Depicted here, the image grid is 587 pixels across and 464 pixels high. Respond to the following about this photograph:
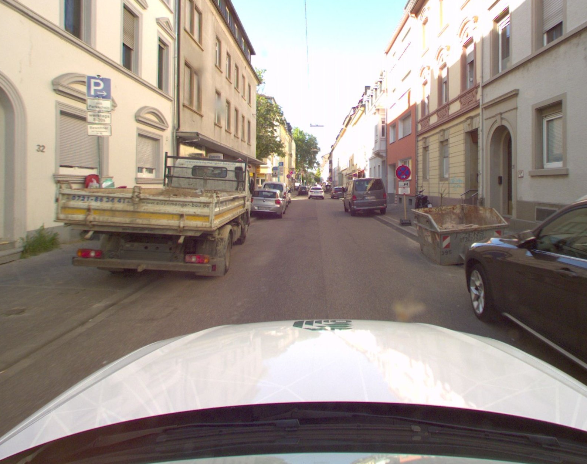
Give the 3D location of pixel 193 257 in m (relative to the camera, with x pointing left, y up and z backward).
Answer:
(1.44, -0.34, -5.49)

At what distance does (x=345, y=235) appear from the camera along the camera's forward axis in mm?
11228

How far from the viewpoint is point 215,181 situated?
943 centimetres

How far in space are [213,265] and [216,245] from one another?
0.86 metres

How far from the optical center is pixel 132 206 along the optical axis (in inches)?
197

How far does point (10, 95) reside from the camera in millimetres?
7152

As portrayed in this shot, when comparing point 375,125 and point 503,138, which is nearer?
point 503,138

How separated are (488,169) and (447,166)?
14.7ft

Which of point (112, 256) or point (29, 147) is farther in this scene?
point (29, 147)

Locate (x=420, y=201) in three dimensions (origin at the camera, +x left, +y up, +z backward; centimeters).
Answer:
(-630, 146, -1707)

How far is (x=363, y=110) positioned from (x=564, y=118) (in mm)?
34905

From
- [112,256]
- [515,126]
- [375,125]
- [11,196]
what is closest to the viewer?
[112,256]

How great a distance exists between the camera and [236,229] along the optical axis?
8313mm

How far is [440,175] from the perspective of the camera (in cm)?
1640

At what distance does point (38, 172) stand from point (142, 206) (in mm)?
4710

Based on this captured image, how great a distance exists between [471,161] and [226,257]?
1129 centimetres

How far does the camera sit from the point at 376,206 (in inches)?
712

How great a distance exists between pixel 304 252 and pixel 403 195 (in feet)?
53.9

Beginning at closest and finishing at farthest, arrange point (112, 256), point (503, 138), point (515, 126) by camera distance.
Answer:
point (112, 256) < point (515, 126) < point (503, 138)

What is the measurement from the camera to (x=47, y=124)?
8.21 m

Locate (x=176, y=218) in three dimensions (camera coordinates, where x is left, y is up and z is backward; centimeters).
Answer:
(157, 20, -506)

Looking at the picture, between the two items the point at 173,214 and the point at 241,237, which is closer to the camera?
the point at 173,214

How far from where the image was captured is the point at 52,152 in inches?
332
